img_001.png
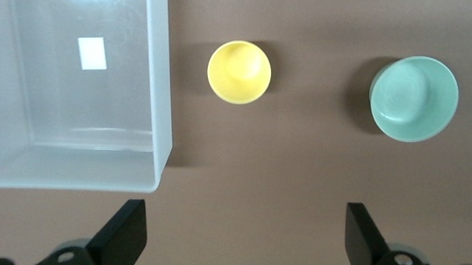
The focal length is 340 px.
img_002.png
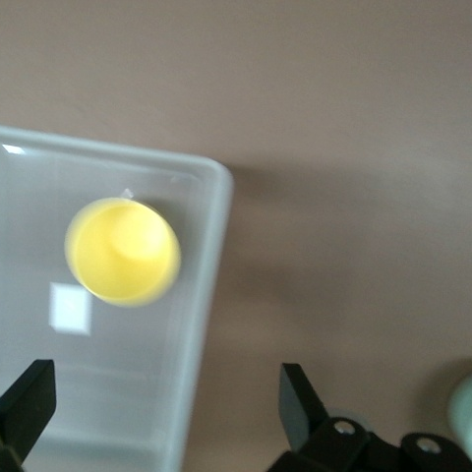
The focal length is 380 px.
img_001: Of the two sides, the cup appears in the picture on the right.
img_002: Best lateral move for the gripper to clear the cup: right.
